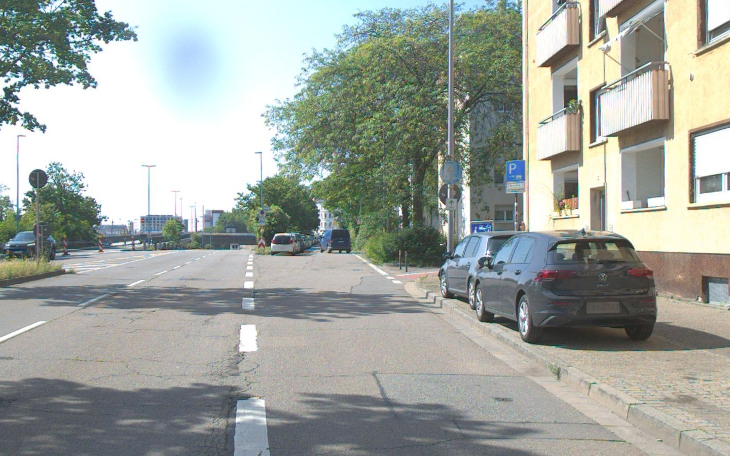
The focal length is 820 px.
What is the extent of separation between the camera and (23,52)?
65.6ft

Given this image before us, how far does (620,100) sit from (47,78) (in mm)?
14202

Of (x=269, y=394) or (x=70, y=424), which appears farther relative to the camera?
(x=269, y=394)

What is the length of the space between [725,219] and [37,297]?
46.7ft

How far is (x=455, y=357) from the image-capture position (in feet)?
34.5

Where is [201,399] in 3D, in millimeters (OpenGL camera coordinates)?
(-1515, -1516, -7534)

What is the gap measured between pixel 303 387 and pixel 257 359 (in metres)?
1.79

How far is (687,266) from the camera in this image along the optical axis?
647 inches

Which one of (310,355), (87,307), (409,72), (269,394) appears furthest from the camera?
(409,72)

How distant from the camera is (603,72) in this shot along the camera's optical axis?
21066mm

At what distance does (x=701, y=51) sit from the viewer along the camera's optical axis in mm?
15705

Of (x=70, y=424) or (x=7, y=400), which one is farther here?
(x=7, y=400)

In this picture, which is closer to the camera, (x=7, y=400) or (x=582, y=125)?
(x=7, y=400)

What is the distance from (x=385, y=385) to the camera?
27.6ft

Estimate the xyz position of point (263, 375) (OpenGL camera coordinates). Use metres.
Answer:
(-1.10, -1.52, -8.80)

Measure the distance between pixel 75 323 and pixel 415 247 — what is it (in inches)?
1076

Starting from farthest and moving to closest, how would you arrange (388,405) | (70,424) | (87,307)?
(87,307), (388,405), (70,424)

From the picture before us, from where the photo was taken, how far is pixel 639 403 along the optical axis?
7.27 meters

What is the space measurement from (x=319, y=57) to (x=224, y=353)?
110 feet

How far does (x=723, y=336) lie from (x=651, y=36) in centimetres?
1087

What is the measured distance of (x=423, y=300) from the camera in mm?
18929

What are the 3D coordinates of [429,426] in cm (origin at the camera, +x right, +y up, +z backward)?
(52, -153, -662)

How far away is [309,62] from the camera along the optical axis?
140 ft
